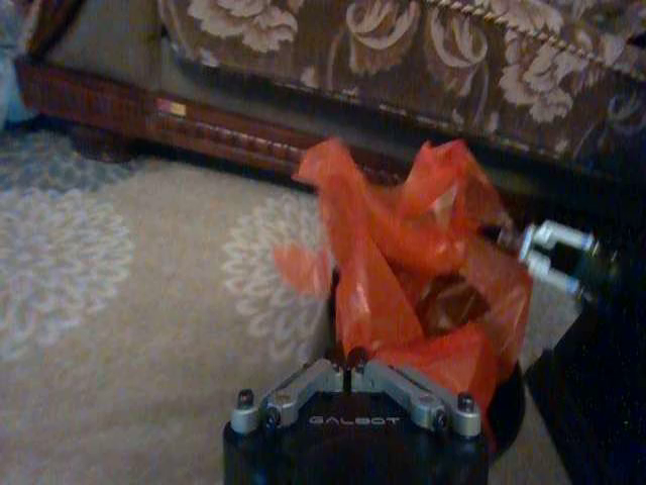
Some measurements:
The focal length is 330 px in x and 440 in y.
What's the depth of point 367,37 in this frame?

approximately 61.9 centimetres

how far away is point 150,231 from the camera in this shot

approximately 69.1 centimetres

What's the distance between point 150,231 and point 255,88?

approximately 32.4 centimetres

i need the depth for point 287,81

approximately 64.4 centimetres

